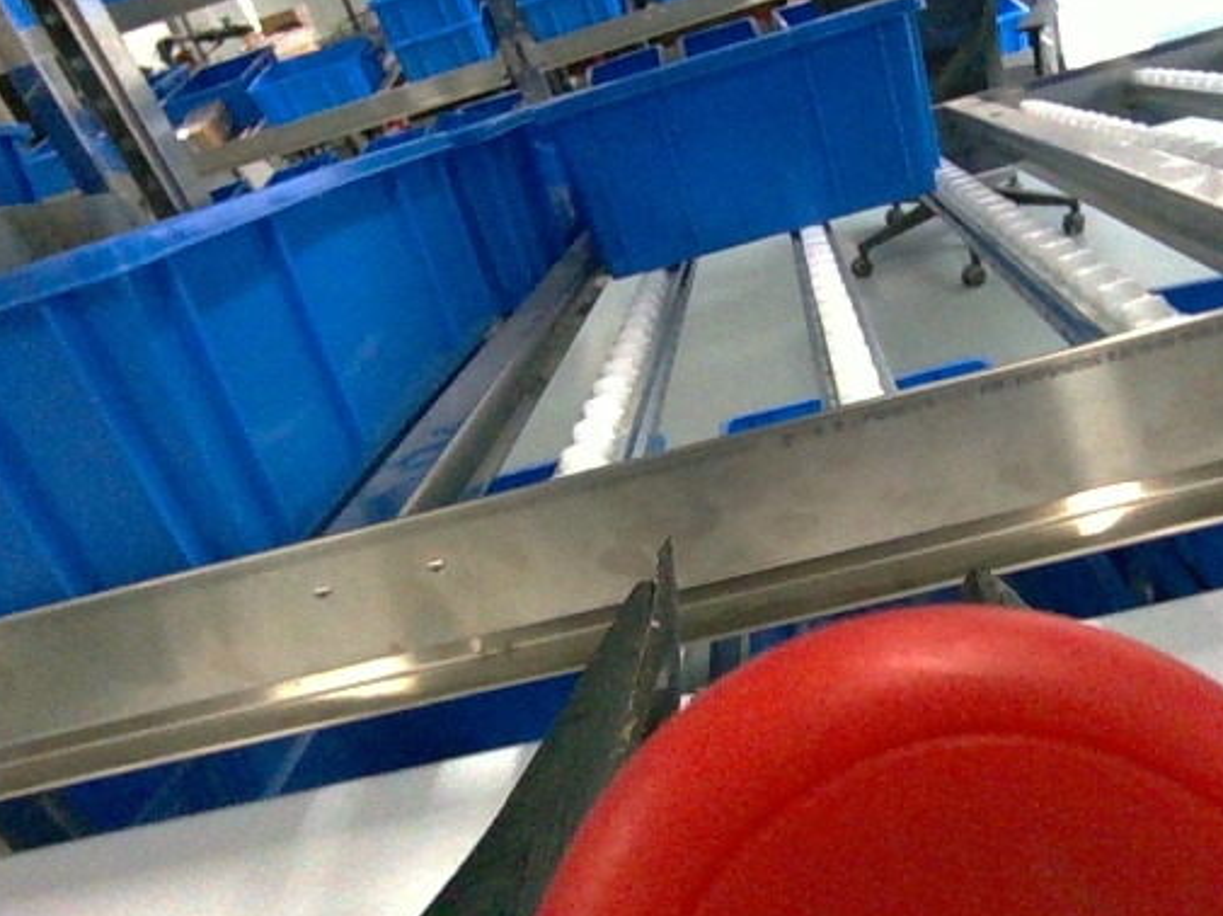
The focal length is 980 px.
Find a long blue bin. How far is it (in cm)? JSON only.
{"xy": [303, 308], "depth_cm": 51.8}
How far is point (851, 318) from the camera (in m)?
0.607
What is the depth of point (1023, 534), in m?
0.423
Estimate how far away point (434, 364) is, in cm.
68.5
